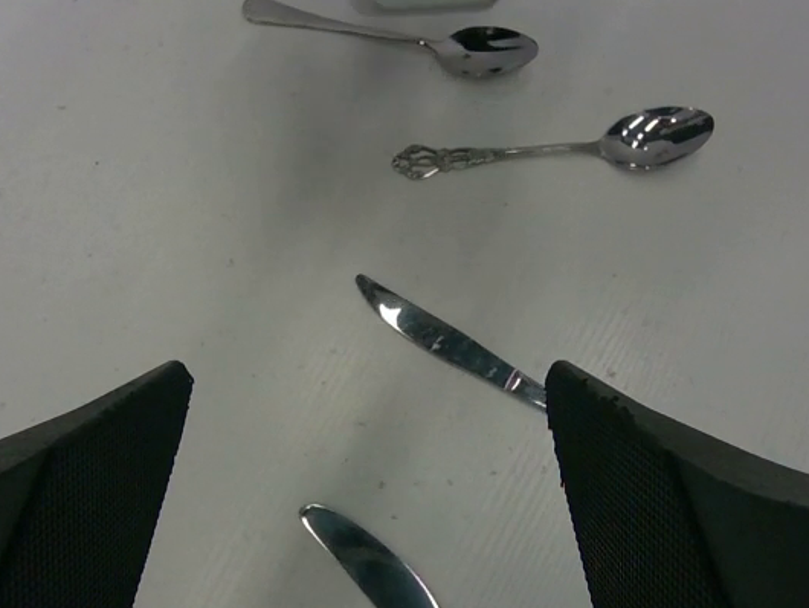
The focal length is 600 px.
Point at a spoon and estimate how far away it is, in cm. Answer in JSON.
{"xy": [652, 138], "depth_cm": 30.5}
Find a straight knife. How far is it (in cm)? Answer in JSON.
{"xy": [419, 326], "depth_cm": 29.5}
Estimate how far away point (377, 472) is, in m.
0.28
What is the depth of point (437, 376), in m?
0.29
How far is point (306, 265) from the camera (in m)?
0.30
